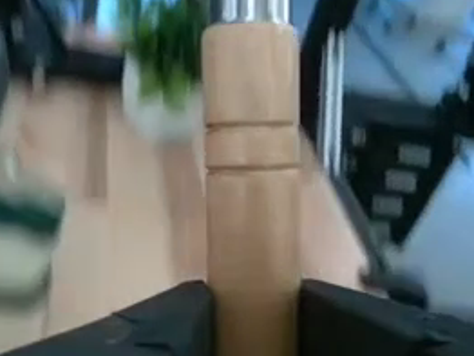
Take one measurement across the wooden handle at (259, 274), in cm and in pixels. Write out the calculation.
True size ≈ 1.6 cm
Endpoints: (208, 275), (299, 274)
Apparent size = sqrt((299 - 208)^2 + (275 - 274)^2) = 91 px
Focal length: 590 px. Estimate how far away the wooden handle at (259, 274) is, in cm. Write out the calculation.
Depth = focal length * true size / apparent size = 590 * 1.6 / 91 = 10.4 cm
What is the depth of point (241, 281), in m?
0.10
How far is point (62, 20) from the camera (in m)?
0.71
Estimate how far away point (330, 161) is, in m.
0.66
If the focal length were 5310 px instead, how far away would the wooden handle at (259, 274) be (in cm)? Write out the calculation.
Depth = focal length * true size / apparent size = 5310 * 1.6 / 91 = 93.4 cm
